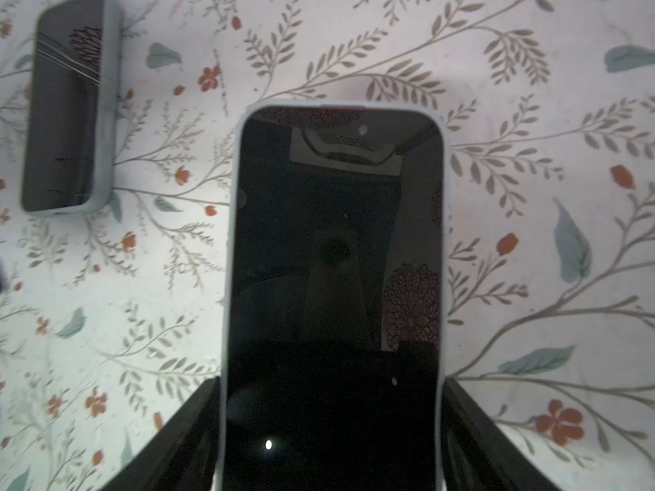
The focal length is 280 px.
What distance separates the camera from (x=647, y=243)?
107 mm

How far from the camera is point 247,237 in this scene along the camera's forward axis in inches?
3.58

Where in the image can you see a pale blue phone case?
[344,105]

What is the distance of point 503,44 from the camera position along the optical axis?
128mm

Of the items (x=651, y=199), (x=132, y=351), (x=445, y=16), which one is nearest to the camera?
(x=651, y=199)

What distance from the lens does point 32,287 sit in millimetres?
199

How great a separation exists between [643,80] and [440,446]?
159mm

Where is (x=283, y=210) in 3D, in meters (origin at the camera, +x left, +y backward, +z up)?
(0.015, -0.091, 0.011)

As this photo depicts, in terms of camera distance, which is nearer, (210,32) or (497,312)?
(497,312)

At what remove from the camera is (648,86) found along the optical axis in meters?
0.11

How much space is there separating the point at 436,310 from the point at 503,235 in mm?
60

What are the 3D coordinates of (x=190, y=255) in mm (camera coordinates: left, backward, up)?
(82, -165, -5)

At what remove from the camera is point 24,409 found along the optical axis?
18.9cm

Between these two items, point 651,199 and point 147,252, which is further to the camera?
point 147,252

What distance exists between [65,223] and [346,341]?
225mm

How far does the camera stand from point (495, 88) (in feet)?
0.42

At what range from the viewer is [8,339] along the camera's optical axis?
7.89 inches

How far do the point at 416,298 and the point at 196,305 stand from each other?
5.04 inches
